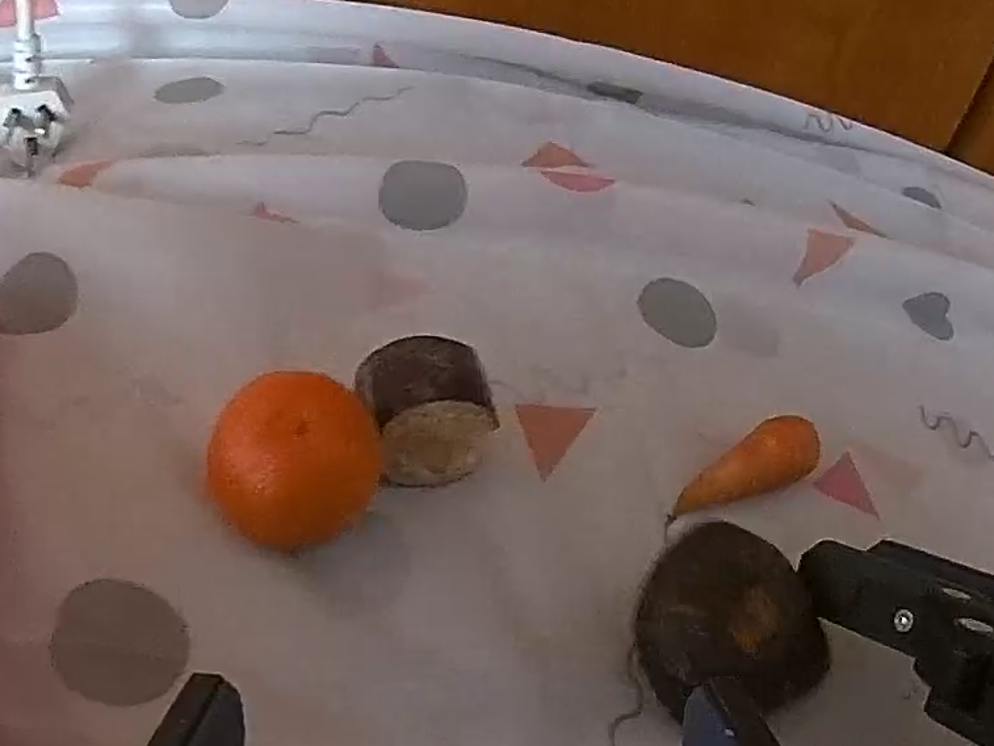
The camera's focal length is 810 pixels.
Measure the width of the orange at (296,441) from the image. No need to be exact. Approx. 4 centimeters
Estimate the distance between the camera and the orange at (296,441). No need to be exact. Approx. 16 centimeters
